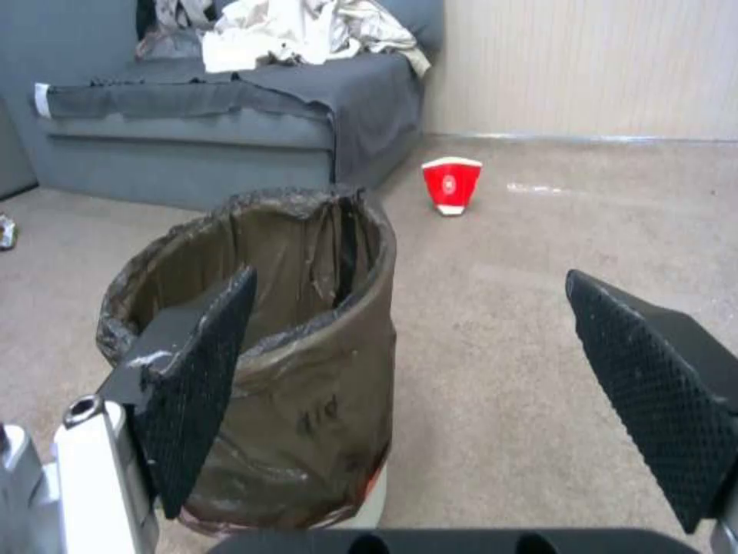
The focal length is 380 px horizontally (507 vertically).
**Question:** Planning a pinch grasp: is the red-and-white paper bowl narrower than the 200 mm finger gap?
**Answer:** Yes

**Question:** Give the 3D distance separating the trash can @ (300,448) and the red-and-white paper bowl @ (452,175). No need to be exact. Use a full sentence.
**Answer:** Measured point to point, the trash can @ (300,448) and the red-and-white paper bowl @ (452,175) are 795 mm apart.

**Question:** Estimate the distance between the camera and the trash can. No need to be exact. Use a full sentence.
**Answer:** The trash can lies at roughly 293 mm from the camera.

